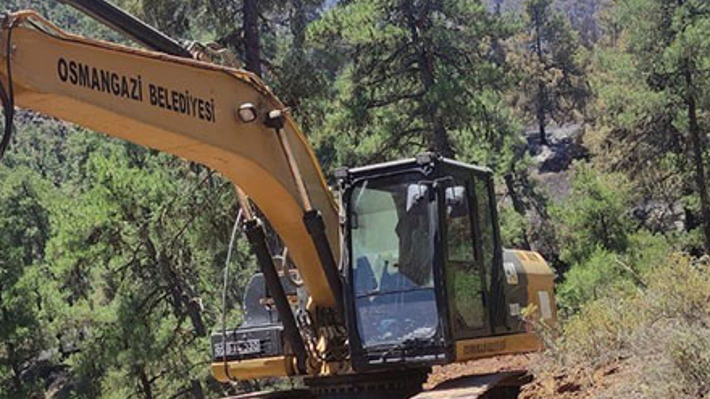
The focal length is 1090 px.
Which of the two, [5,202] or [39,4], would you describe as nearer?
[5,202]

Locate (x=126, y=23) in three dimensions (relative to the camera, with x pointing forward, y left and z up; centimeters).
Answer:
(698, 148, 114)

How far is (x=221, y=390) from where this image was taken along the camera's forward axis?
2412 cm

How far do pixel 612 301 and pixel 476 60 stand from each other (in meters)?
14.1

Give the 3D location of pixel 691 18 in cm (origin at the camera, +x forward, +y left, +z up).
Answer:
(2822, -829, 448)

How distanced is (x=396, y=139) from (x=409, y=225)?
1382 centimetres

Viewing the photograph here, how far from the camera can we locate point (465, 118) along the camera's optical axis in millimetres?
22016

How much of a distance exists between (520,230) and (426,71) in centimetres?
561

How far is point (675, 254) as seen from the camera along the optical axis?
7842 mm

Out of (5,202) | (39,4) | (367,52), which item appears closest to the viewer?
(367,52)

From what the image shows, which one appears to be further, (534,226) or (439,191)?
(534,226)

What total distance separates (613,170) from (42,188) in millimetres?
18057

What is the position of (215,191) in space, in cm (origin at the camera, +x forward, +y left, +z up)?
(1819, 235, 14)

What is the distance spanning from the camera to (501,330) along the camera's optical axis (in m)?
8.76

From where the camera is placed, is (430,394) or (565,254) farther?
(565,254)

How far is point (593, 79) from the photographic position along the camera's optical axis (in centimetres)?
3643

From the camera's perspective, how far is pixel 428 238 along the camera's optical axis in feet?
27.1

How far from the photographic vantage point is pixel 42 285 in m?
30.8

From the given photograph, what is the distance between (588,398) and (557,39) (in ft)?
218

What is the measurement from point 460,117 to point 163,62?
15.5 meters

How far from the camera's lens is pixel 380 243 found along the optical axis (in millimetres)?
8430

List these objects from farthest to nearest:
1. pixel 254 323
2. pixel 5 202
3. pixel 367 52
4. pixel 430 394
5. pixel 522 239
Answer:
pixel 5 202 > pixel 522 239 > pixel 367 52 > pixel 254 323 > pixel 430 394

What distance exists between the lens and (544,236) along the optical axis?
3140cm
